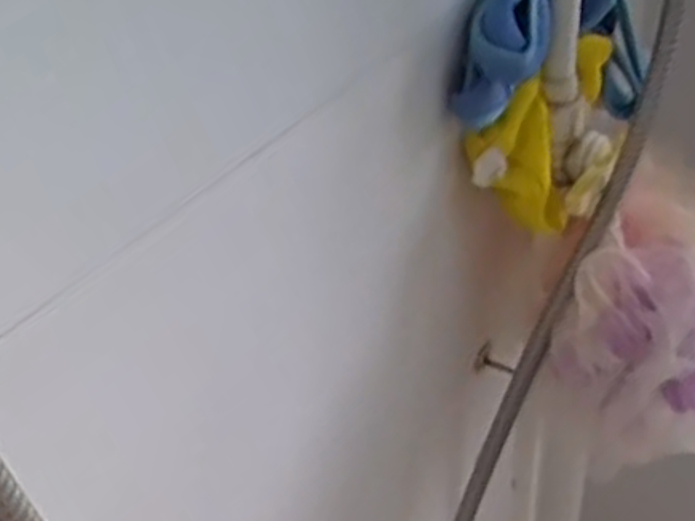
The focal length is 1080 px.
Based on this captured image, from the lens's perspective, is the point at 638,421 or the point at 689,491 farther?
the point at 689,491

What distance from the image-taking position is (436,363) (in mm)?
780

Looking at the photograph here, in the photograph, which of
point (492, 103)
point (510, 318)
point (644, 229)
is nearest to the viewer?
point (492, 103)

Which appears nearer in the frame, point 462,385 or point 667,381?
point 667,381

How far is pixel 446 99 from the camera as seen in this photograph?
2.015 feet

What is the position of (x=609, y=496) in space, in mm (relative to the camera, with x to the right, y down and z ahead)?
(309, 278, 1265)

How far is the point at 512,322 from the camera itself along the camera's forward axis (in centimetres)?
76.5

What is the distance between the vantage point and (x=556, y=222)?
0.658 metres

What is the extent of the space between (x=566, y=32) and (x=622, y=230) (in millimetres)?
132

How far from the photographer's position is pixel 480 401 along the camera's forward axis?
79.3 centimetres

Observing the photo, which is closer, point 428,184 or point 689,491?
point 428,184

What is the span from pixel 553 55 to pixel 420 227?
14.0 centimetres

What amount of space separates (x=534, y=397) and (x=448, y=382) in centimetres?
6.4

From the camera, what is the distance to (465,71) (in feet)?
1.972

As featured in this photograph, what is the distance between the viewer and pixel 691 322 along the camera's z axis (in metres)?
0.624

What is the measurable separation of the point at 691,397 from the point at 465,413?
19.7 cm

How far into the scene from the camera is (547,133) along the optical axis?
2.080 ft

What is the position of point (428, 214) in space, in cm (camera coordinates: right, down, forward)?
(5.2, -2.9, 68.5)

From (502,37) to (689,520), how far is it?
0.900 m

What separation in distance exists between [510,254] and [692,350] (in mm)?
148

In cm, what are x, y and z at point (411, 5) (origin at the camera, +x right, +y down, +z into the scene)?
(3.7, -14.6, 62.2)

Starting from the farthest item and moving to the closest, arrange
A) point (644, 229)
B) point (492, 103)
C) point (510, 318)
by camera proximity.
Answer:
point (510, 318)
point (644, 229)
point (492, 103)

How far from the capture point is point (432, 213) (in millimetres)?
683
